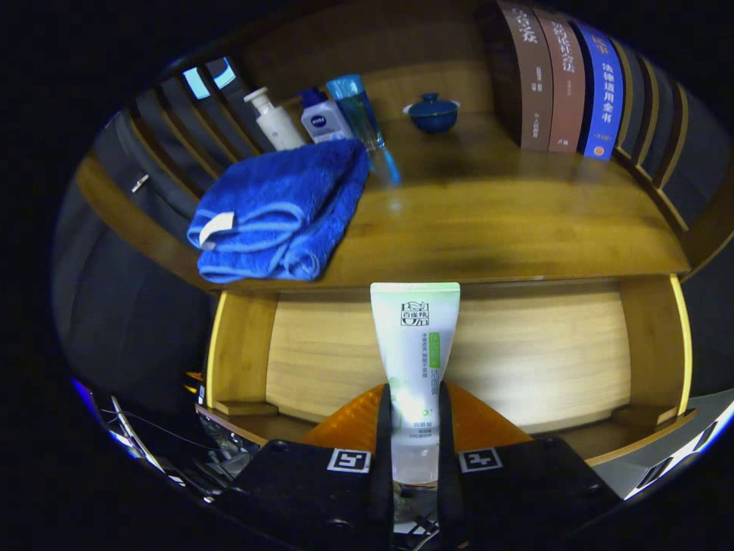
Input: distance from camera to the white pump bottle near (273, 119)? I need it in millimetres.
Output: Around 256mm.
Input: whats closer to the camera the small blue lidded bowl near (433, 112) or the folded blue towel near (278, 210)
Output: The folded blue towel is closer to the camera.
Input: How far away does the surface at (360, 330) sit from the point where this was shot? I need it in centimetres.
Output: 29.1cm or so.
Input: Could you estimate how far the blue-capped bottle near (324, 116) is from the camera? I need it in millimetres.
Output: The blue-capped bottle near (324, 116) sits about 270mm away.
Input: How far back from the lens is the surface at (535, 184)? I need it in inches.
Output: That's 7.2in.
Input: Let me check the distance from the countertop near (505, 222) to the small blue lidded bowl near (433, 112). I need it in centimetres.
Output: The distance is about 19.0cm.
